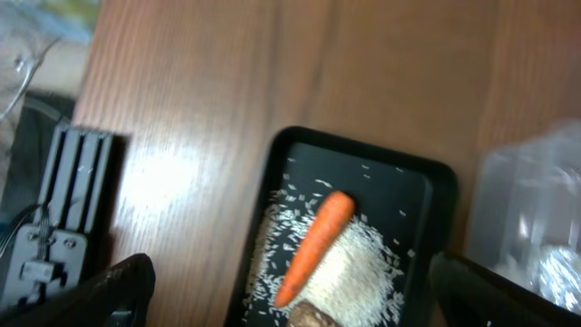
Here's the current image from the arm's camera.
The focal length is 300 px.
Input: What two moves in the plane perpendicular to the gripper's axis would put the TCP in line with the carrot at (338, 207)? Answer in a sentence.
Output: In gripper coordinates, pointing the fingers straight at the carrot at (338, 207) calls for a shift of 45 millimetres to the right and 93 millimetres down.
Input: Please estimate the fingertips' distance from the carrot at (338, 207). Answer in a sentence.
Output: The gap between the jaw tips and the carrot is about 200 millimetres.
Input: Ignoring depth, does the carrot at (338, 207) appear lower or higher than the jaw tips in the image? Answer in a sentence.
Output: In the image, the carrot at (338, 207) appears higher than the jaw tips.
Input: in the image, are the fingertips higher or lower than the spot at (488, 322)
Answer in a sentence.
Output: In the image, the fingertips appear higher than the spot at (488, 322).
